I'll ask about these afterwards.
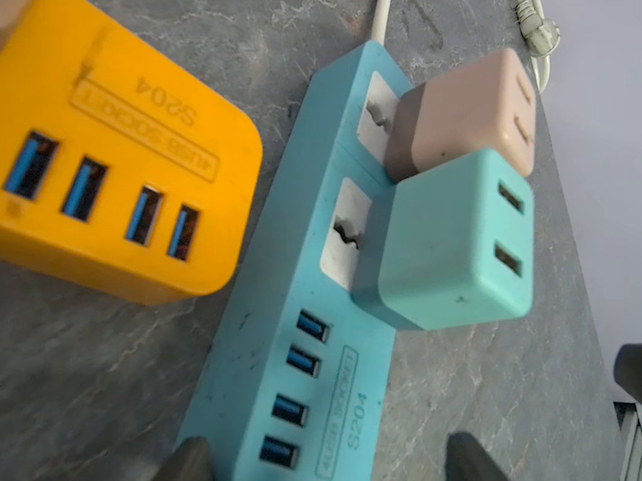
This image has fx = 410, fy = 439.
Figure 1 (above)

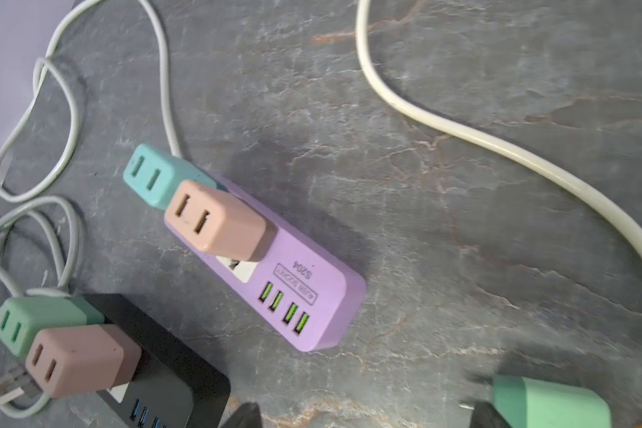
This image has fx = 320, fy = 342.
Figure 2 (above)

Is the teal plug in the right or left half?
Left
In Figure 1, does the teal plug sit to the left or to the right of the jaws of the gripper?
Right
